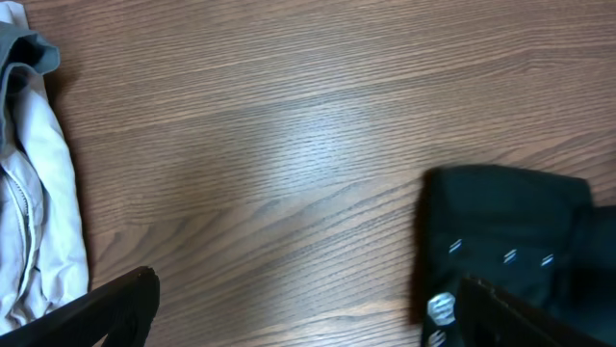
Query: From the jaws, how far left or right is the garment near x=43, y=264 in cm?
Result: Around 20.9 centimeters left.
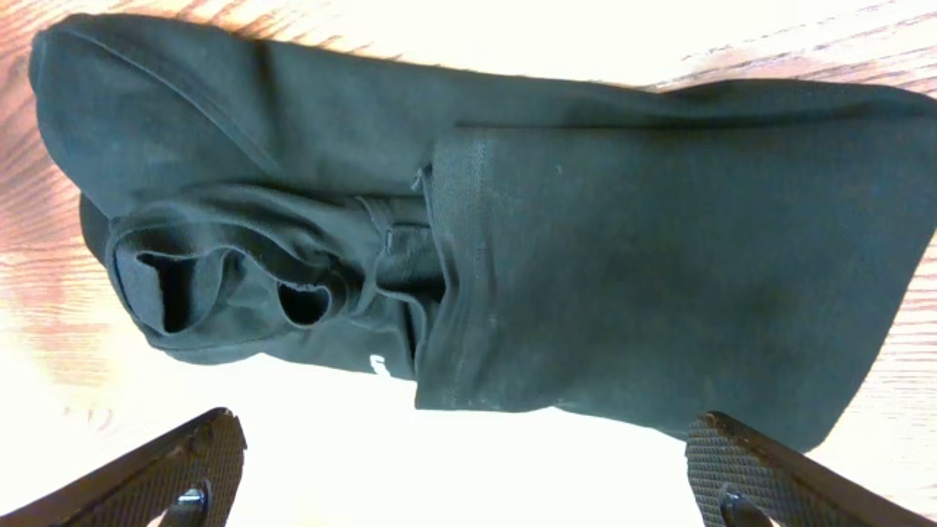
Query: From the jaws, how far left or right is the black garment near x=636, y=261 in cm?
Result: Around 7.4 centimeters right.
